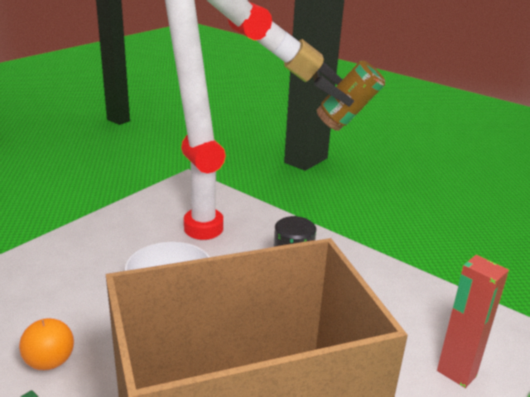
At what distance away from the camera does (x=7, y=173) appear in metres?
3.351

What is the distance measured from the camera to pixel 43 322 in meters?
0.847

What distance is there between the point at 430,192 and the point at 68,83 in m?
2.972

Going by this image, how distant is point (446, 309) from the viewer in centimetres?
103.2

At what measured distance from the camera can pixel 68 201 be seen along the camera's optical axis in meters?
3.108

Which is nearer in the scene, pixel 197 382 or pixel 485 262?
pixel 197 382

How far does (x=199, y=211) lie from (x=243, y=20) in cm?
37.4

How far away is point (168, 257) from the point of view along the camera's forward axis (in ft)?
3.556

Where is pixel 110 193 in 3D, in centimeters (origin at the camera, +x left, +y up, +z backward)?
(83.1, 2.4, -319.7)

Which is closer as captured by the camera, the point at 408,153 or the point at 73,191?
the point at 73,191

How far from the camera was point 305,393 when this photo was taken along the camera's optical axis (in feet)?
2.090

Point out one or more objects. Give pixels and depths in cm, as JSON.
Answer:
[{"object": "box", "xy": [471, 319], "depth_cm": 82.6}]

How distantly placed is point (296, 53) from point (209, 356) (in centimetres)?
62.4

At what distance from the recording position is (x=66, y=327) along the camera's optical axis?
0.870 meters

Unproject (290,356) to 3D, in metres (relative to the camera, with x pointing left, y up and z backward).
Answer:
(-0.026, -0.163, -0.610)

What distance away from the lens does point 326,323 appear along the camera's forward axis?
33.21 inches

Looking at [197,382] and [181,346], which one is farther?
[181,346]

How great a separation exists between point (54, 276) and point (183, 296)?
40.5 centimetres
